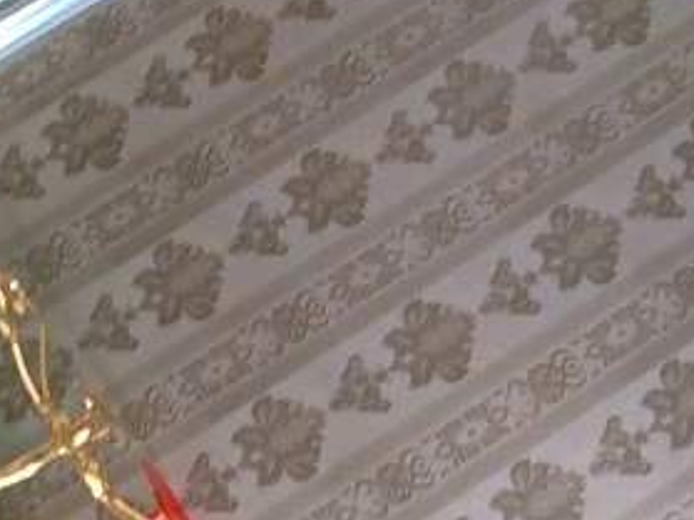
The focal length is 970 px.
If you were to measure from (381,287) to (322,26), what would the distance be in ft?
0.71

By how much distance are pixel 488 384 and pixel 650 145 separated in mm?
227

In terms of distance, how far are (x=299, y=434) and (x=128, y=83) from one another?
1.004 ft

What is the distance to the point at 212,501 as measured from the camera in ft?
2.30

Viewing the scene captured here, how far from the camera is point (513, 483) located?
0.72 metres

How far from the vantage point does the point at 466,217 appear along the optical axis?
0.76 m

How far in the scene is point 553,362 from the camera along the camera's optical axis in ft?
2.42

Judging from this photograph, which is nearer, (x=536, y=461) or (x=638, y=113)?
(x=536, y=461)

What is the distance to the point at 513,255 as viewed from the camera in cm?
75.2

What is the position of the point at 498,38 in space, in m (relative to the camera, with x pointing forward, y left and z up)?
(0.787, -0.119, 0.175)

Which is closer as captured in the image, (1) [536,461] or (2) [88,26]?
(1) [536,461]

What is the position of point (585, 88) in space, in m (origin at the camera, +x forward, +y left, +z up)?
(0.783, -0.186, 0.134)

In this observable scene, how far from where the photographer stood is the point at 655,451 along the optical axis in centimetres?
72.8

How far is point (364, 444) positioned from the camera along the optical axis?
0.72 meters

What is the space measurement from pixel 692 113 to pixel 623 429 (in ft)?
0.83

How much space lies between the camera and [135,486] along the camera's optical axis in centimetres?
69.7

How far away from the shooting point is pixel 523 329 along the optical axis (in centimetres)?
74.1

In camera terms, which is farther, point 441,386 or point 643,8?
point 643,8

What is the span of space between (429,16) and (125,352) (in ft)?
1.17

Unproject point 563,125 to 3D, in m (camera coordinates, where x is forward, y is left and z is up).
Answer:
(0.776, -0.167, 0.104)

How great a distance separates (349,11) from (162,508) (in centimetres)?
41.2
